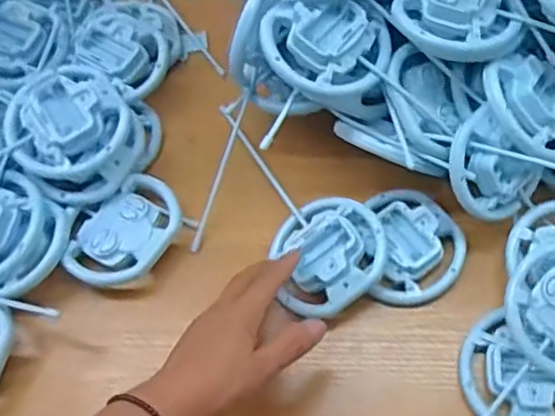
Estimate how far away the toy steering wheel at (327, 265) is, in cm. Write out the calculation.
Opposite edges: (327, 197), (327, 318)
Real size: about 10.1 cm
Size in pixels = 318 - 197 = 121 px
Focal length: about 650 px
Distance from the camera = focal length * real size / size in pixels = 650 * 10.1 / 121 = 54.3 cm
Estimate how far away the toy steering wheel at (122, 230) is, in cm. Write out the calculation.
Opposite edges: (165, 183), (87, 285)
Real size: about 11.2 cm
Size in pixels = sqrt((165 - 87)^2 + (285 - 183)^2) = 128 px
Distance from the camera = focal length * real size / size in pixels = 650 * 11.2 / 128 = 56.9 cm
